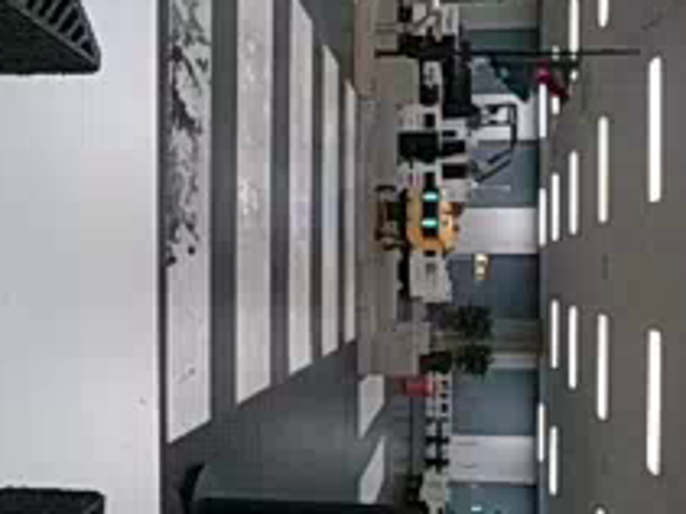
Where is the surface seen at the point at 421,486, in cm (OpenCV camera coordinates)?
(133.5, 390.5, 1186.1)

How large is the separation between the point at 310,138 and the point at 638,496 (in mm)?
4599

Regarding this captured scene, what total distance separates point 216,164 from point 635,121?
5433mm

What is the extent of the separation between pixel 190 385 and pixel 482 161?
9276 mm

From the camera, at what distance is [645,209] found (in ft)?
21.581

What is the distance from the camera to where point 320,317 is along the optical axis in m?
4.953

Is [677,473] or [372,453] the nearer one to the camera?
[677,473]

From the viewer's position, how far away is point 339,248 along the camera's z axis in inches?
220.69

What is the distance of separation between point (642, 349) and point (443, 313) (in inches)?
209.68

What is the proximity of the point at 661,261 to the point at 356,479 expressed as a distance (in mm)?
3346

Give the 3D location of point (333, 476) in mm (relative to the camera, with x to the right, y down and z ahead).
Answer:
(-71, 1701, 5419)

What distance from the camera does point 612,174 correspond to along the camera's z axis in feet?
26.128

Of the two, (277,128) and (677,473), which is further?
(677,473)

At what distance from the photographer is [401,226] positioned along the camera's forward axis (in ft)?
23.552

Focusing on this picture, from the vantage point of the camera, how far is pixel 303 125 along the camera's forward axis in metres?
4.453

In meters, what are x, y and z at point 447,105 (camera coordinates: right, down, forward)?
(1.447, -2.087, 9.787)

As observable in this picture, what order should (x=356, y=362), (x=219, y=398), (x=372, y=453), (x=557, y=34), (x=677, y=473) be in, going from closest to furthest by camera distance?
(x=219, y=398) → (x=677, y=473) → (x=356, y=362) → (x=372, y=453) → (x=557, y=34)

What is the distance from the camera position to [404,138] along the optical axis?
912.8 centimetres

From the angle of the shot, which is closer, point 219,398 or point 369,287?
point 219,398

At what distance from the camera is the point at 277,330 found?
12.676 feet

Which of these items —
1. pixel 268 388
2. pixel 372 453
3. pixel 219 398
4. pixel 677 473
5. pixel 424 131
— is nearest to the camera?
pixel 219 398

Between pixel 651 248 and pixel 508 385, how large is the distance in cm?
581.8

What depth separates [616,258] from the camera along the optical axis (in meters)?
7.822
